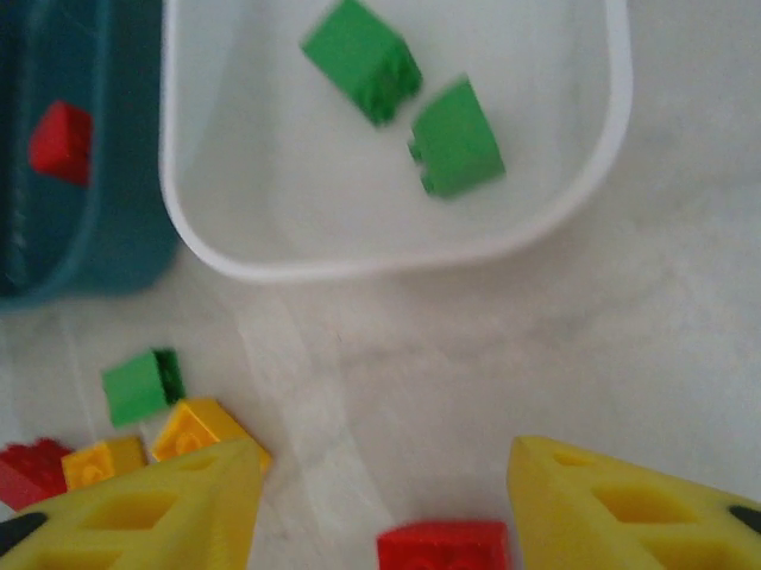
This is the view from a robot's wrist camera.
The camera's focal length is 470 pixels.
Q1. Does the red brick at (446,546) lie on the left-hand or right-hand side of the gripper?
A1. Going by the photo, right.

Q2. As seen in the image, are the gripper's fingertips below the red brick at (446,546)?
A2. No.

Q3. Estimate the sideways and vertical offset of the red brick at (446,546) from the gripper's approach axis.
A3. Move the gripper 0.025 m to the right and 0.088 m down.

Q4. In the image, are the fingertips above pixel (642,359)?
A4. No.

